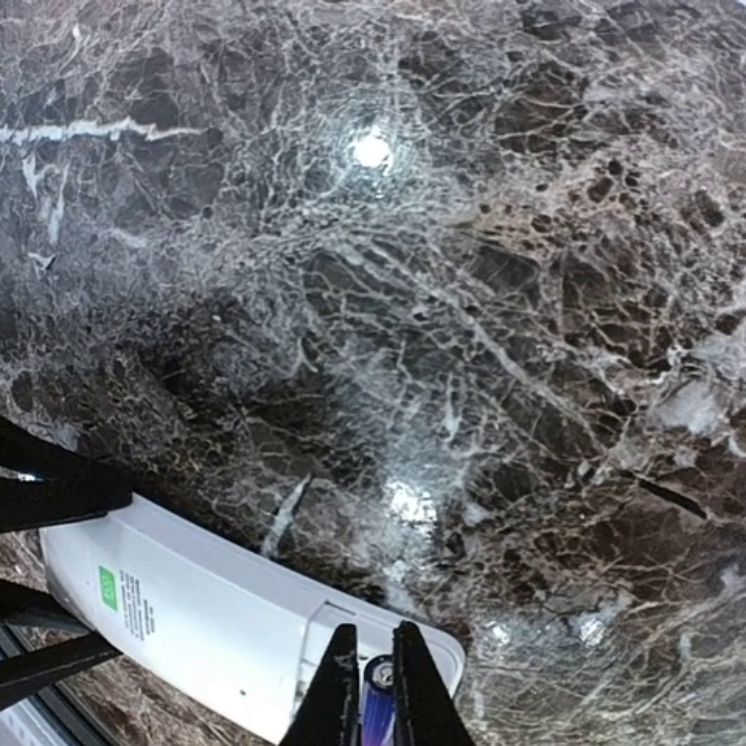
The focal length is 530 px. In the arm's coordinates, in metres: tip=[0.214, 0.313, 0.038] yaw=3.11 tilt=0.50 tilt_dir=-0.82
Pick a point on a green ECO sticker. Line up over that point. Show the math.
Green ECO sticker: pixel (106, 578)
Where the gripper would land: (418, 582)
Offset right in the image ≈ -0.089 m
Offset up in the image ≈ -0.012 m
Image right, in the arm's axes = (cos(yaw), sin(yaw)) = (cos(3.11), sin(3.11)) = (-1.000, 0.032)
Image up, in the arm's axes = (-sin(yaw), cos(yaw)) = (-0.032, -1.000)
Move = offset right * image right + offset up * image up = -0.089 * (-1.000, 0.032) + (-0.012) * (-0.032, -1.000) = (0.089, 0.009) m
New position = tip + move = (0.214, 0.313) + (0.089, 0.009) = (0.303, 0.322) m
Length of the move = sqrt(0.089^2 + 0.009^2) = 0.089 m
Lined up already (within 0.02 m)? 0.089 >= 0.02, so no
